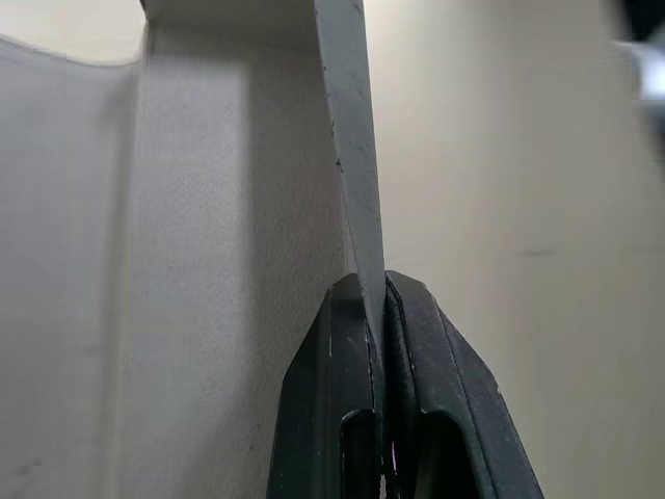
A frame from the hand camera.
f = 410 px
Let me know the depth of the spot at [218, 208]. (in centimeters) 11.5
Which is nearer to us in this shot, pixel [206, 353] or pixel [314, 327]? pixel [314, 327]
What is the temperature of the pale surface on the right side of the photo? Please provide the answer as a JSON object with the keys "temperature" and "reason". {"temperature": null, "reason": "The temperature of the surface cannot be determined from a photo."}
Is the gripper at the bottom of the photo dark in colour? Yes, the gripper is dark in colour.
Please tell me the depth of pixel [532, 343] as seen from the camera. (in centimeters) 12.7
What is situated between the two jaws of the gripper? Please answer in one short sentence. The edge of a thin grey panel is between the two jaws of the gripper.
